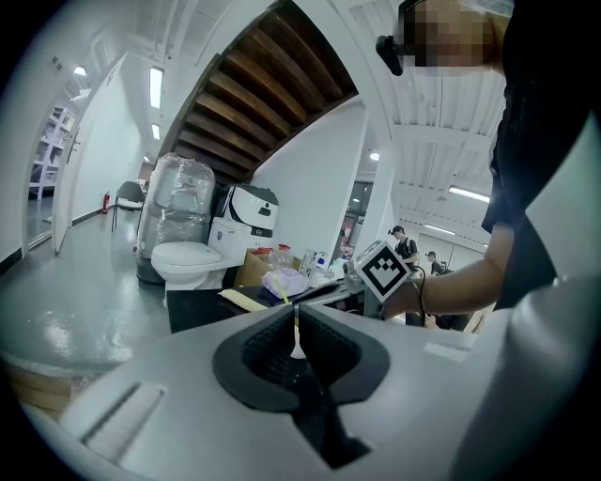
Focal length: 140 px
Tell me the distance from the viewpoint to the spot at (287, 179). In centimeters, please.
Roughly 177 cm.
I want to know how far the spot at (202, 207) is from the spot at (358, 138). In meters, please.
Roughly 1.70 m.
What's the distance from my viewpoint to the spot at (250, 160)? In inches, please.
I'd say 81 in.
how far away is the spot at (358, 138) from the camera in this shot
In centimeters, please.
About 128 cm.
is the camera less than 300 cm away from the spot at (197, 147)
yes
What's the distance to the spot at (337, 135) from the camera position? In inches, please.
Depth: 56 in.
